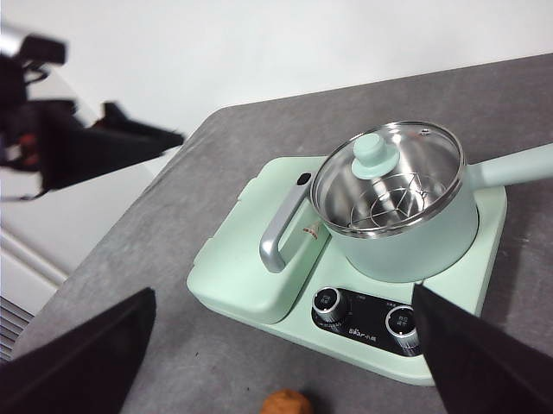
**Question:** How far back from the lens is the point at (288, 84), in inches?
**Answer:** The point at (288, 84) is at a depth of 36.8 in.

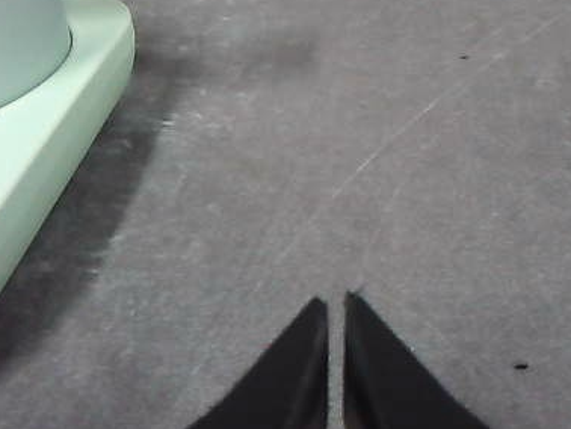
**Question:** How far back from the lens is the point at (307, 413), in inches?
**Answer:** The point at (307, 413) is at a depth of 3.7 in.

